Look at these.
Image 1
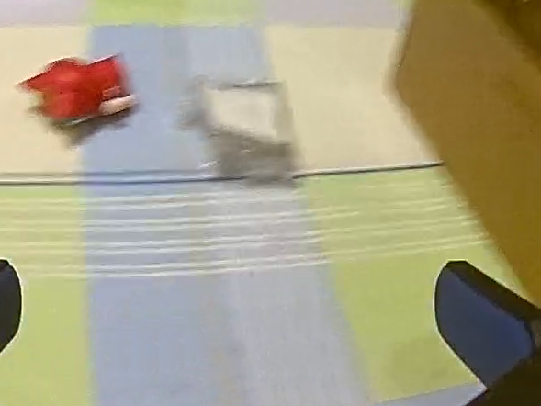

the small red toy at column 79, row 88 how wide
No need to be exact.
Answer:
around 45mm
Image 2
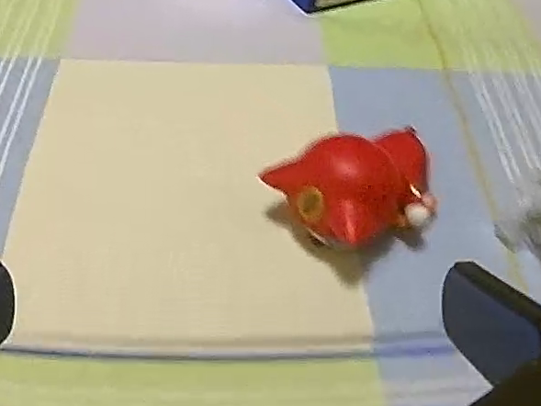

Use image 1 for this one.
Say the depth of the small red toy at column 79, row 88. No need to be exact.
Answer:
around 446mm
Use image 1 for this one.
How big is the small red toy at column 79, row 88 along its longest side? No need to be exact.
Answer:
around 66mm
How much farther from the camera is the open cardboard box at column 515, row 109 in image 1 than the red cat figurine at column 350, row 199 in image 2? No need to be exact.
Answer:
139mm
